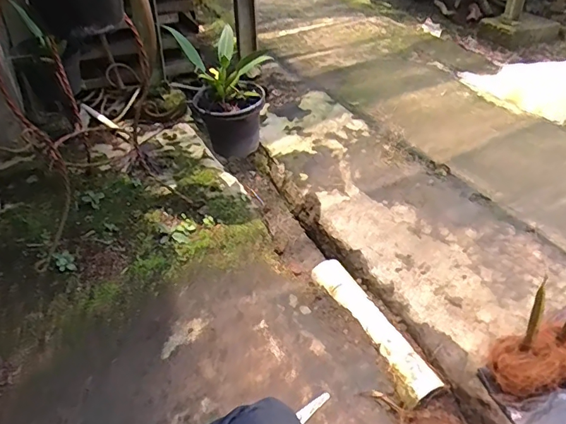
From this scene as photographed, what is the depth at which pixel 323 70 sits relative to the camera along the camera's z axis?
80.38 inches

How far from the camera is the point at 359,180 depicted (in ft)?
4.549

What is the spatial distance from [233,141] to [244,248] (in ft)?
0.890

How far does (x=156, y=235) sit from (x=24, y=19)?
62.8cm

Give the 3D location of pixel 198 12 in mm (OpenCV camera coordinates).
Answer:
(-430, -1017, 2422)

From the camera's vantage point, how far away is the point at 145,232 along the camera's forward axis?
1.230 meters

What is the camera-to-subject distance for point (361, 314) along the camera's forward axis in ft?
3.444

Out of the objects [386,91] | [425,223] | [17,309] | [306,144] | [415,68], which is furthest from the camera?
[415,68]

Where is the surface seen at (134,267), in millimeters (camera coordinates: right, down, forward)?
(-353, 133, 1133)

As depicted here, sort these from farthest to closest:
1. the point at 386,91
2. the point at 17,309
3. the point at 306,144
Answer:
the point at 386,91 → the point at 306,144 → the point at 17,309

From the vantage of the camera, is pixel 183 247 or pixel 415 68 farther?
pixel 415 68

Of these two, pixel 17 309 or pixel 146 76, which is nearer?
pixel 17 309

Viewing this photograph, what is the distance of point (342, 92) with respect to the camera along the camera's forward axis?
6.044ft

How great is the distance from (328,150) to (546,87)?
0.968 metres

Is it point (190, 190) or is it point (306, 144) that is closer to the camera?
point (190, 190)

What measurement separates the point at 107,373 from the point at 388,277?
632mm

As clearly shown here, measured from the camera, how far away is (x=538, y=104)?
172.6 centimetres

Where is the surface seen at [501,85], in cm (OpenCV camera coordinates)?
(86.1, -49.8, 186.7)

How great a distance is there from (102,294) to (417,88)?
1398 mm

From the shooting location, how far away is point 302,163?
57.43 inches

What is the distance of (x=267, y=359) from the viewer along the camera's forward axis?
94.3 cm

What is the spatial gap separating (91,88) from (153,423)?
3.830 ft

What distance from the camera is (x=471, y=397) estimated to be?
2.903ft
